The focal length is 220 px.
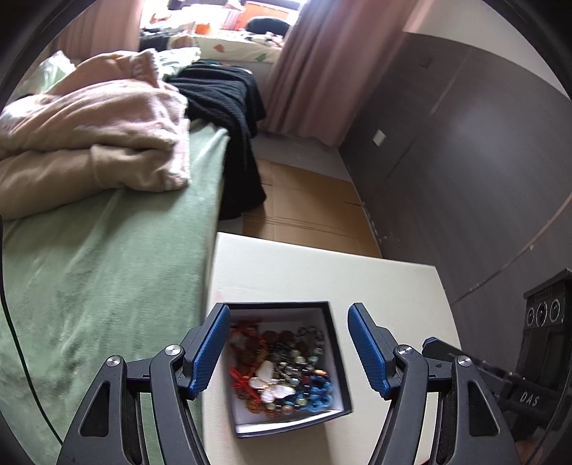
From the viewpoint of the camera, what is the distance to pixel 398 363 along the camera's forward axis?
0.069 meters

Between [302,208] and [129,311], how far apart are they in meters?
0.945

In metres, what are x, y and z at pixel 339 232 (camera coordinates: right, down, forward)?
(0.253, -0.077, 1.041)

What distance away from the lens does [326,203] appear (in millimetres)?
1144

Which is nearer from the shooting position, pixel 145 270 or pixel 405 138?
pixel 145 270

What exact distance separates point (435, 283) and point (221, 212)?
0.719 meters

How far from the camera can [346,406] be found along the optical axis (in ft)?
0.506

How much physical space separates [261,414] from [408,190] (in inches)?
40.87

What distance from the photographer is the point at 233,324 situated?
7.98 inches

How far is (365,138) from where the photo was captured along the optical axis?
4.134 ft

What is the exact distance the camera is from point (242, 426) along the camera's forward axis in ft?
0.456

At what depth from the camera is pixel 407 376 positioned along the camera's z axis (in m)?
0.058

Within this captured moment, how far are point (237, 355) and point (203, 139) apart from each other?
0.423m

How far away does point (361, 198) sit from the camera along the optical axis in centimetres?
127.0

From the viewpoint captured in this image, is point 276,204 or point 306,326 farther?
point 276,204

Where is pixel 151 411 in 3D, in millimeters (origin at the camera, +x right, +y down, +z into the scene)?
(-129, 155, 135)

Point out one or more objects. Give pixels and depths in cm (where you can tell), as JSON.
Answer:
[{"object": "dark wardrobe", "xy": [465, 161], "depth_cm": 58.3}, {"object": "small black box", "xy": [286, 425], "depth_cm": 14.0}, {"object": "white table", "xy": [304, 272], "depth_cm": 29.1}, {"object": "pink blanket", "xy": [89, 136]}, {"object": "green sheet", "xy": [107, 268], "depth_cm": 19.5}]

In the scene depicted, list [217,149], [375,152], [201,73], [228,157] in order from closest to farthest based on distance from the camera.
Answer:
[217,149] → [228,157] → [201,73] → [375,152]
